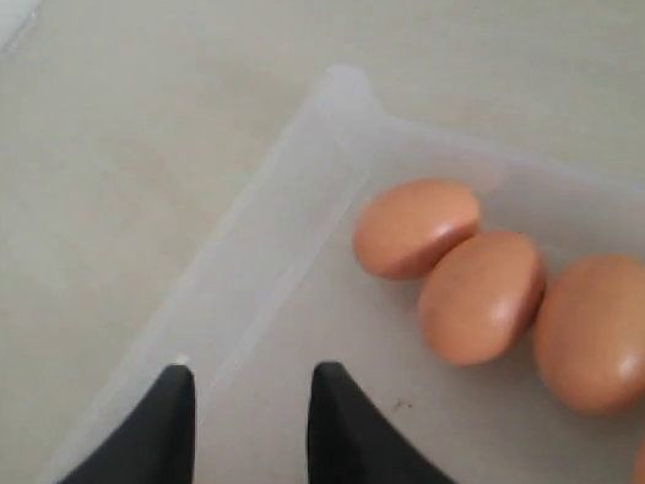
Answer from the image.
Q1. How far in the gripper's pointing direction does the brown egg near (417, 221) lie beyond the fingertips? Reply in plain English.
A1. Roughly 146 mm ahead of the tips.

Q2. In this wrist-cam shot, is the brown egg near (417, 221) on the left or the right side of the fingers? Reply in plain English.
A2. I'm going with right.

